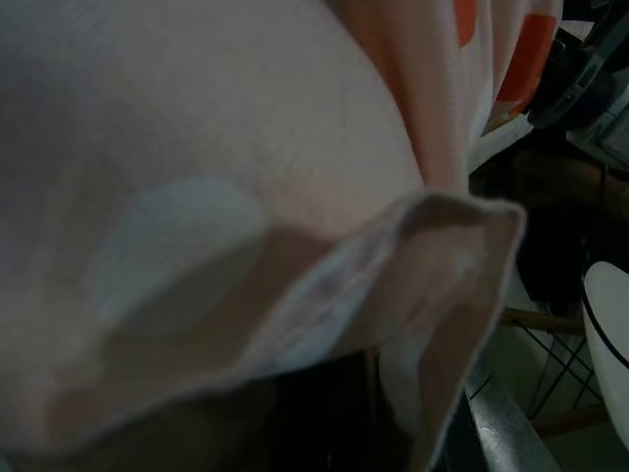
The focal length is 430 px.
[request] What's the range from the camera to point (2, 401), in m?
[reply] Approx. 0.067 meters
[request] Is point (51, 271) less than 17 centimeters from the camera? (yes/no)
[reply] Yes
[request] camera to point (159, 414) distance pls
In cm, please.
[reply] Approx. 7.7 centimeters
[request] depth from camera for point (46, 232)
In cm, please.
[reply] Approx. 6.9 centimeters
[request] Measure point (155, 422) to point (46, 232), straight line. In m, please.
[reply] Approx. 0.039 meters
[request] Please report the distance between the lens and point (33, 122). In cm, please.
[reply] Approx. 6.7 centimeters
